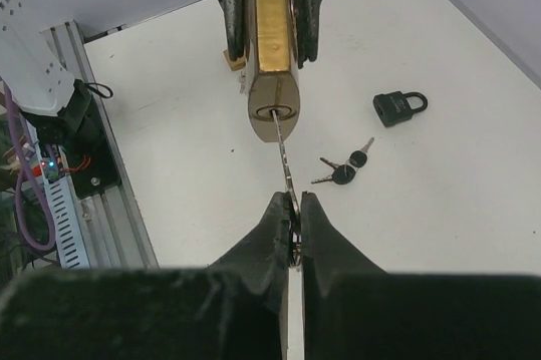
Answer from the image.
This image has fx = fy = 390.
Question: width of the black padlock at (393, 108) more than 9 cm? Return JSON.
Answer: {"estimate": false}

Question: What displacement of the key at (357, 158), in camera-frame left/right, up/down and forward/back, would make it coincide with the black padlock at (393, 108)? (Unit: centimetres) Use signs: + is right and down and forward. Return JSON.
Answer: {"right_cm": 6.3, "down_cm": -8.3, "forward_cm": 2.1}

